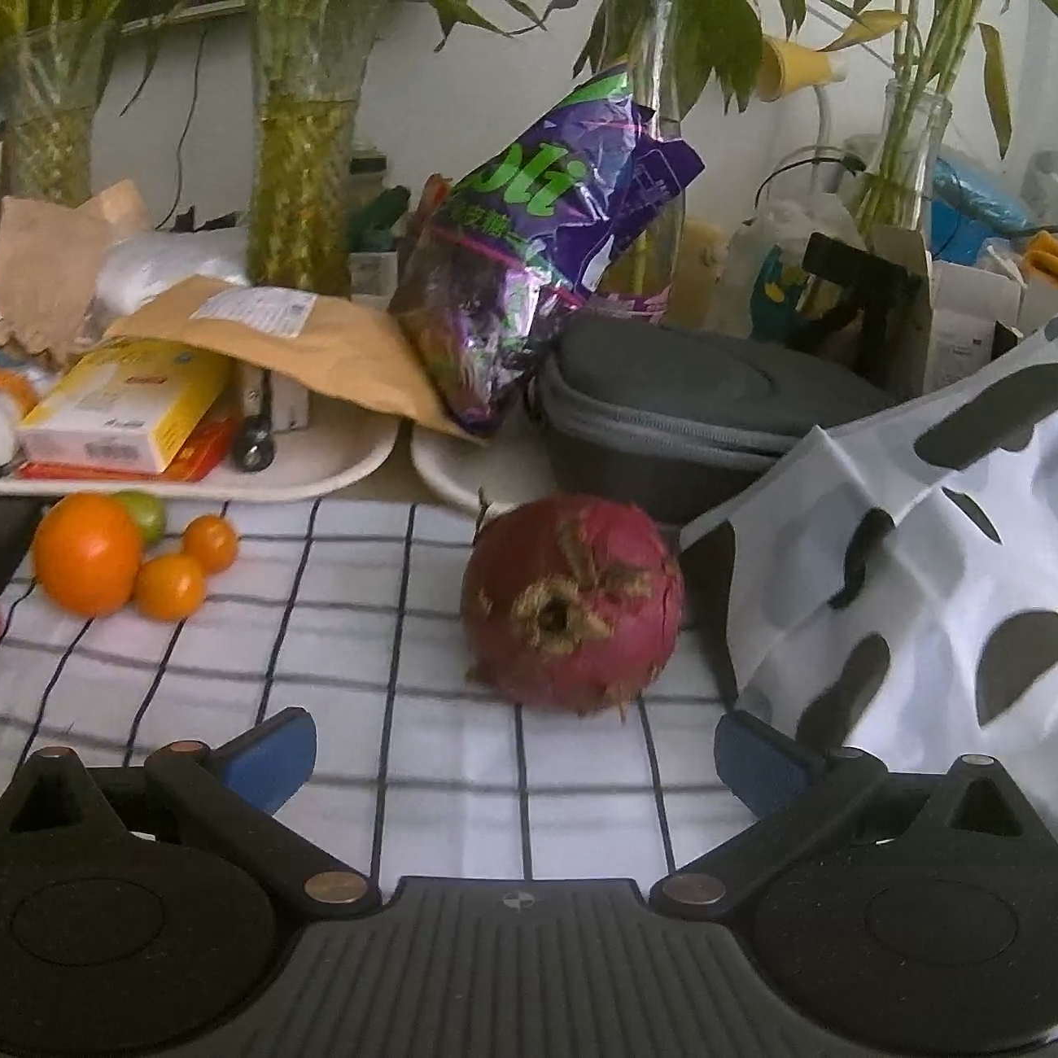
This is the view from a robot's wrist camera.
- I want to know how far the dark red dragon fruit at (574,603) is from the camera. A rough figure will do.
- 178 millimetres
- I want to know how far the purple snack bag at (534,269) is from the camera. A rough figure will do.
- 288 millimetres
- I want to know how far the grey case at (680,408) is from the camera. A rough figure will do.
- 249 millimetres
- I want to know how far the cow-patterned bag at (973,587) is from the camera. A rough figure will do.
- 170 millimetres
